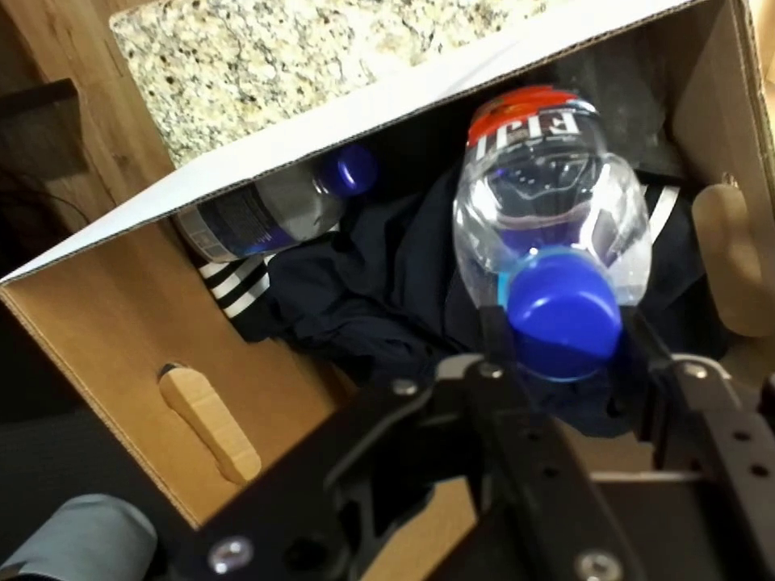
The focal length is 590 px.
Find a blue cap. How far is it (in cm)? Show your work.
Pixel: (561, 301)
Edges: (511, 326), (616, 303)
Size in pixels = sqrt((616 - 511)^2 + (326 - 303)^2) = 107 px
Actual size ≈ 2.7 cm
Depth = focal length * actual size / size in pixels = 590 * 2.7 / 107 = 14.9 cm
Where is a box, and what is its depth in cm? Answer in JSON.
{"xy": [109, 299], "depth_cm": 37.9}
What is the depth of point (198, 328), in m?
0.454
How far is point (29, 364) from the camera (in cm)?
177.0
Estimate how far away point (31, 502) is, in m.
2.056
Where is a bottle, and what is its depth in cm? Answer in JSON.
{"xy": [281, 208], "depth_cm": 37.0}
